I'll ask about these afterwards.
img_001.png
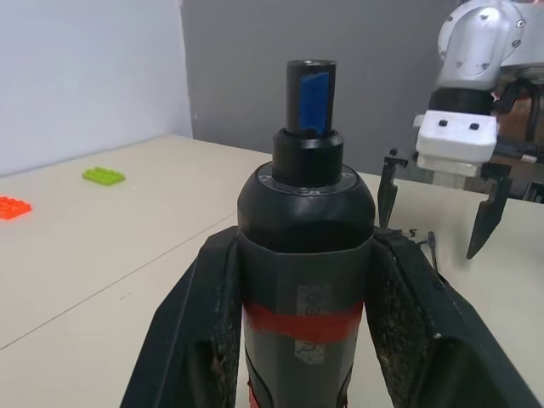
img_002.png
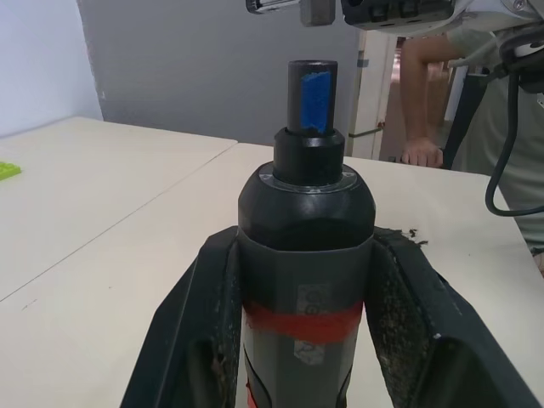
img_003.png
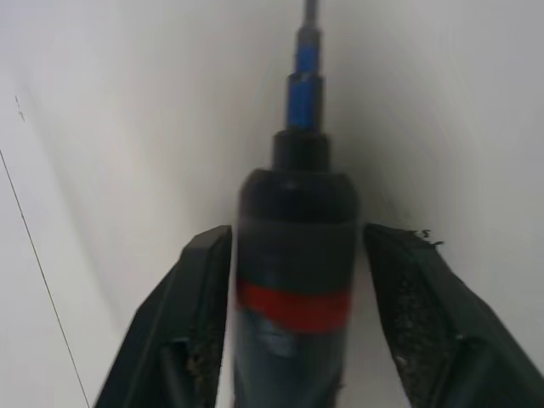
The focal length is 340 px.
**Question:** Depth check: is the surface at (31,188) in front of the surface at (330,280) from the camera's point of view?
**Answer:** nope

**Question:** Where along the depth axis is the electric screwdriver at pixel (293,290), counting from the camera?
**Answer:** ~8.3 cm

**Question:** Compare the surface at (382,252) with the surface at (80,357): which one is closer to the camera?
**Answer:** the surface at (382,252)

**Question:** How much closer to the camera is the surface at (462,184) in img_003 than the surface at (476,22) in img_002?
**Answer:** 11.4 cm

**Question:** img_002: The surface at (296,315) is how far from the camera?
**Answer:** ~7.8 cm

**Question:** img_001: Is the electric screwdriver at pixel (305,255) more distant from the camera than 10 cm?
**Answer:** nope

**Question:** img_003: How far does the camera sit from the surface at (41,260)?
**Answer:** ~16.9 cm

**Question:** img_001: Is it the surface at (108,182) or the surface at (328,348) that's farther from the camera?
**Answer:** the surface at (108,182)

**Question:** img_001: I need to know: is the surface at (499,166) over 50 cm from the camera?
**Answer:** nope

